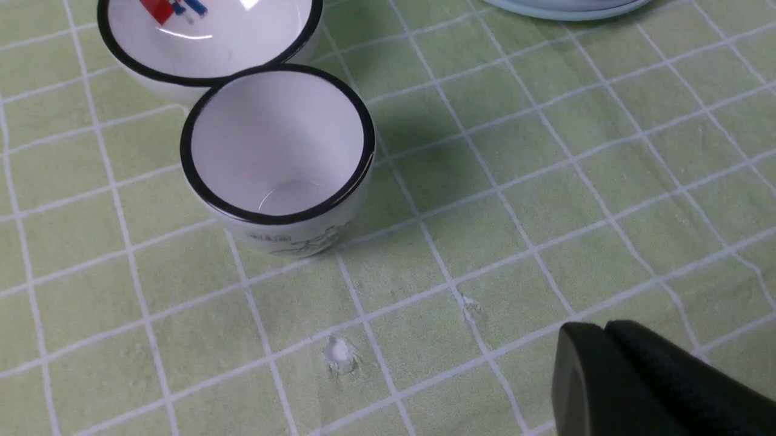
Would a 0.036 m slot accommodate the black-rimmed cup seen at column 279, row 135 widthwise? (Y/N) N.
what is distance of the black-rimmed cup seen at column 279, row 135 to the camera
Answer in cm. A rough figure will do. Around 26 cm.
